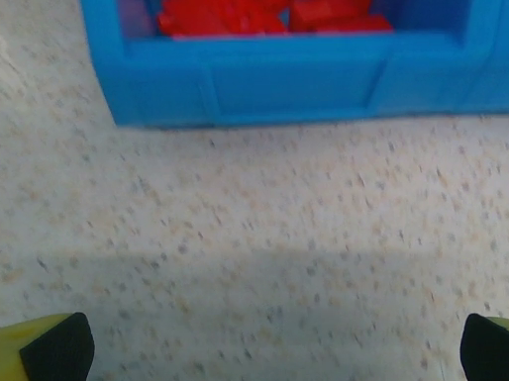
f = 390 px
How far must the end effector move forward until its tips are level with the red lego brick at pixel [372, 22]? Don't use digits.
Six inches

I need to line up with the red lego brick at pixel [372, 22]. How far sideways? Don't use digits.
Right by two inches

